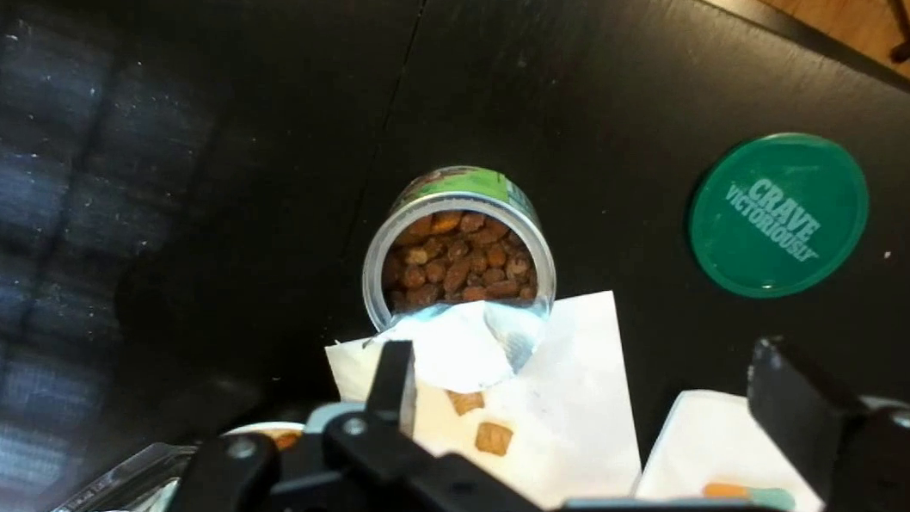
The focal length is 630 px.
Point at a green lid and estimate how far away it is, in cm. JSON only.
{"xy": [778, 261], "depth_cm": 33.1}
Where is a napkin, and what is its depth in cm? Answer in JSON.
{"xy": [585, 441], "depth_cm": 38.1}
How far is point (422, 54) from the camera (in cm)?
30.5
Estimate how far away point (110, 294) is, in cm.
35.5
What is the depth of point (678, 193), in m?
0.33
